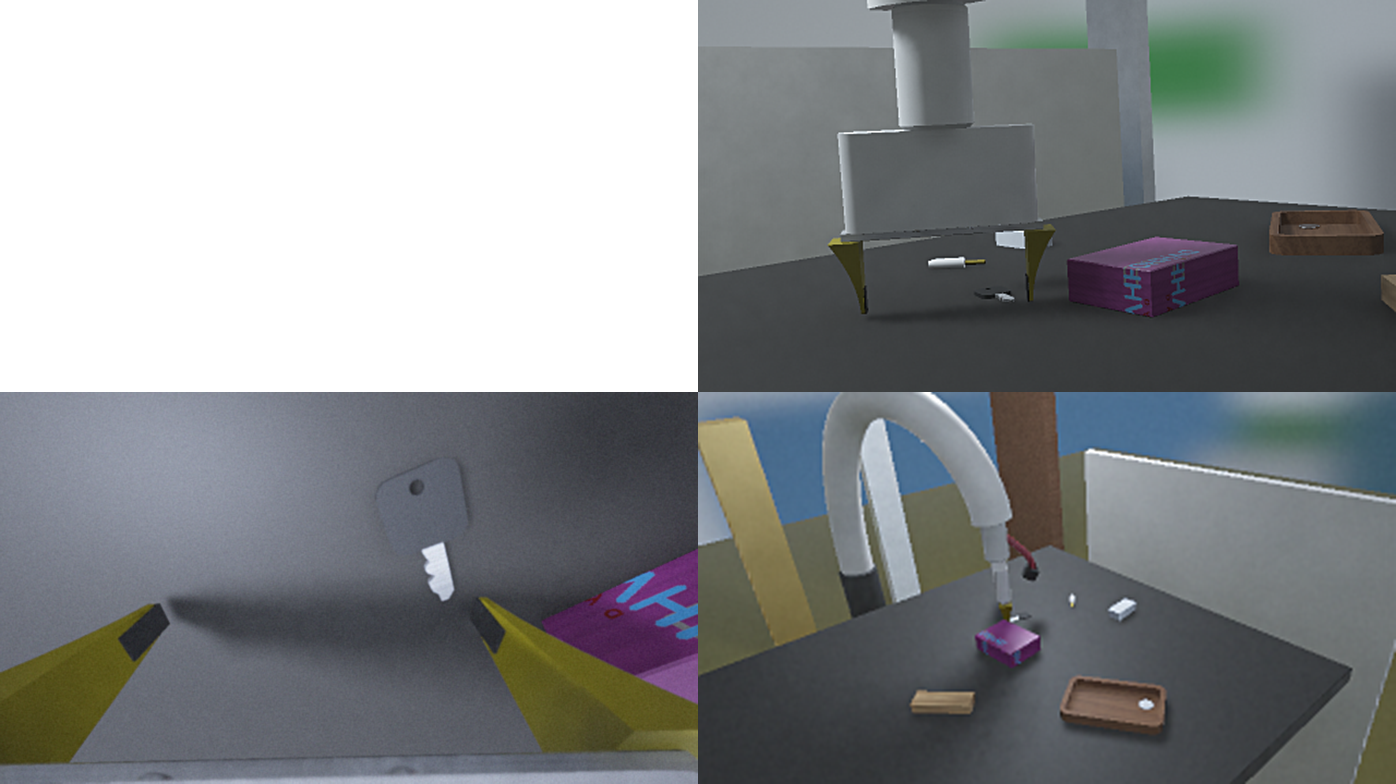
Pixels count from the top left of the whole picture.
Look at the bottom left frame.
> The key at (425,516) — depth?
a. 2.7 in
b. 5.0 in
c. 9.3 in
a. 2.7 in
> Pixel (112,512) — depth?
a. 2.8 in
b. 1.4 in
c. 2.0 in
a. 2.8 in
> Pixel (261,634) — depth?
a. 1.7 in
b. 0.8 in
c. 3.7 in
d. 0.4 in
c. 3.7 in
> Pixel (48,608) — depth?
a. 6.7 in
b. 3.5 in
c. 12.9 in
b. 3.5 in
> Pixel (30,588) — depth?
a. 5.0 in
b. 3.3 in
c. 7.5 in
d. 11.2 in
b. 3.3 in
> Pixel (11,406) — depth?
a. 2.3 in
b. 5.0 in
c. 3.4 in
a. 2.3 in
